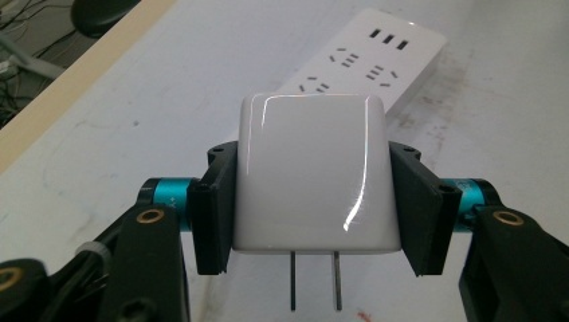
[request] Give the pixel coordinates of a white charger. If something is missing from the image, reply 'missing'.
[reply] 312,176
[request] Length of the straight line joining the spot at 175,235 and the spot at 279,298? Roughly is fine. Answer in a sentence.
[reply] They're about 15 cm apart.
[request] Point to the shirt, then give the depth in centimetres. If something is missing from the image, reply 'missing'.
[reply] missing
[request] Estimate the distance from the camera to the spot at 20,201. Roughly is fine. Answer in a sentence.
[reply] Its depth is about 27 cm.
